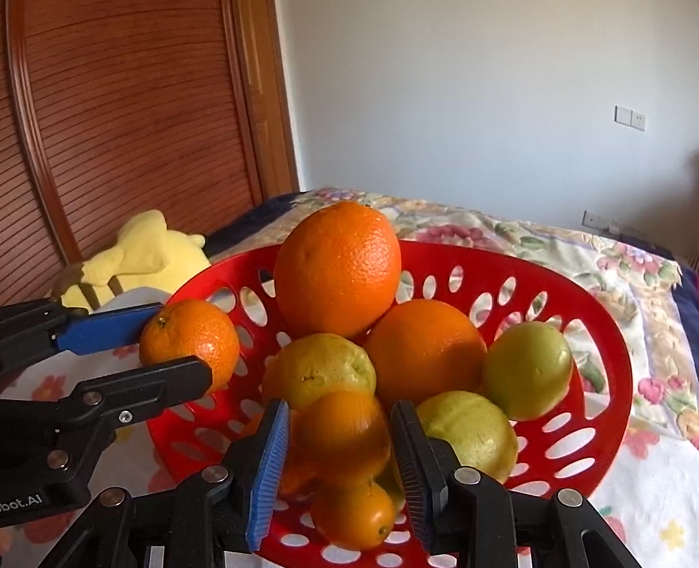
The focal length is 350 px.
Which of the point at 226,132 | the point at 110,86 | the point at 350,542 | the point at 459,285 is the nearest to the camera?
the point at 350,542

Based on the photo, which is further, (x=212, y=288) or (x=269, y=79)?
(x=269, y=79)

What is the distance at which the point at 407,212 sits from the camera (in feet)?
3.792

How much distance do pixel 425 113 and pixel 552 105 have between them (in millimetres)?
673

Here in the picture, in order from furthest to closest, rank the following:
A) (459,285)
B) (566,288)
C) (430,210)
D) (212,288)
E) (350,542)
(430,210) → (459,285) → (212,288) → (566,288) → (350,542)

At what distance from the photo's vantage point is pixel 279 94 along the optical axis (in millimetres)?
1889

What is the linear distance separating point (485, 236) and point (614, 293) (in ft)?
1.369

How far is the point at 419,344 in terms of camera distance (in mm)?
183

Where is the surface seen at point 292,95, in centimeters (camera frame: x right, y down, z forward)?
(-33.8, -117.8, 193.3)

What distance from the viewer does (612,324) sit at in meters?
0.139

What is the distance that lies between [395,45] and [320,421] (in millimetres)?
1933

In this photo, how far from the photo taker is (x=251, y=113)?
1060 millimetres

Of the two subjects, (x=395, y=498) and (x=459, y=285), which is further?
(x=459, y=285)

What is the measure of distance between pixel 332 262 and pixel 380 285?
0.031 meters

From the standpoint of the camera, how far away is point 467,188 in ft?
5.912

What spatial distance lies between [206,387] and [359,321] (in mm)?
102

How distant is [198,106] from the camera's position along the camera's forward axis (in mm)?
876

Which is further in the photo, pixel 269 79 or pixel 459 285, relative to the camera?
pixel 269 79

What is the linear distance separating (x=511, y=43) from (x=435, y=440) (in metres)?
1.841

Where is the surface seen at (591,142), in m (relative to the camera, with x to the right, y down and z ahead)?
(1.185, -0.727, 1.321)

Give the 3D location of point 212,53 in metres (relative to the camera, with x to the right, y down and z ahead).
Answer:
(-0.410, -0.725, 0.850)

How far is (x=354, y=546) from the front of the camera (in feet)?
0.346

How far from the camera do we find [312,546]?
0.103m
